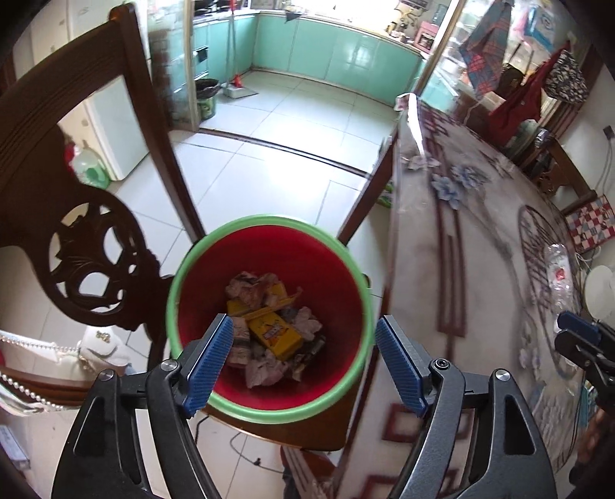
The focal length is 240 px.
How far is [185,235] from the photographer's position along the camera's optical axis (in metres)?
1.000

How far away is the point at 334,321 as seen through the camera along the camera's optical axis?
1.228 ft

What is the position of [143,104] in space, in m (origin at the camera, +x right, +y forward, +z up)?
(-0.202, 0.204, 0.188)

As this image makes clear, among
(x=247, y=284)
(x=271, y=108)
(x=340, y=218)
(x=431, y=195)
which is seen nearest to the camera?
(x=431, y=195)

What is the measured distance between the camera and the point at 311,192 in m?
1.222

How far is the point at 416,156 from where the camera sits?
330mm

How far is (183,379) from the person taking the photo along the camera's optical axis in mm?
67

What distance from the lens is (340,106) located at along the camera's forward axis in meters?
1.796

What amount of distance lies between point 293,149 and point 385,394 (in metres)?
1.430

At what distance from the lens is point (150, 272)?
309 mm

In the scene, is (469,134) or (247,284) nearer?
(247,284)

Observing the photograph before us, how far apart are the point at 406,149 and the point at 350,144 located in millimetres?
1299

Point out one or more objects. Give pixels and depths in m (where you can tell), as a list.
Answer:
- clear plastic bottle (557, 276)
- yellow carton (275, 334): 0.388 m

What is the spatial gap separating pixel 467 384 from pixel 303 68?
2708 millimetres

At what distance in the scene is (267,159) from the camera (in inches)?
50.89

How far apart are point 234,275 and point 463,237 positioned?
341mm

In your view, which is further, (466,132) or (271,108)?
(271,108)

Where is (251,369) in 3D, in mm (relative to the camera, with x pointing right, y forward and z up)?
(-85, 346, -192)
